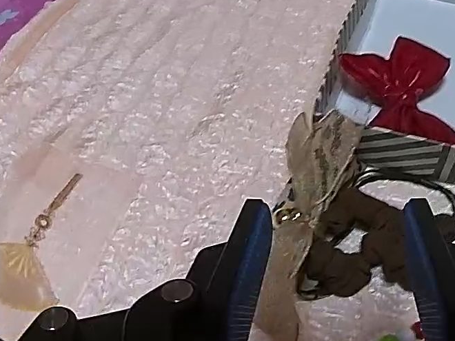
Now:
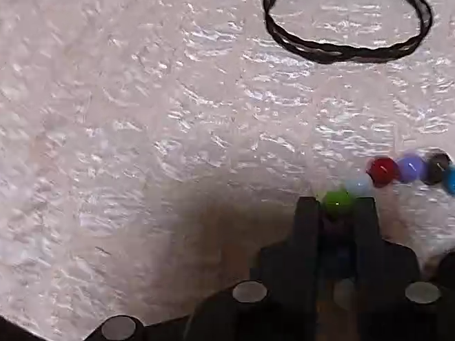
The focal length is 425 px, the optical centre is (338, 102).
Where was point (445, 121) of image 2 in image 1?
out of view
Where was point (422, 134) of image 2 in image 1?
hidden
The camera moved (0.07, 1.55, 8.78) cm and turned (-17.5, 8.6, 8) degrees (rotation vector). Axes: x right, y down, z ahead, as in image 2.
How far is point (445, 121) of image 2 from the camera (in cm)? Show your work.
Match in image 1: out of view, so can't triangulate
Estimated depth ~ 14.8 cm
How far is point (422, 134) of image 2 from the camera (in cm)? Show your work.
Match in image 1: hidden, so can't triangulate
Estimated depth ~ 14.4 cm
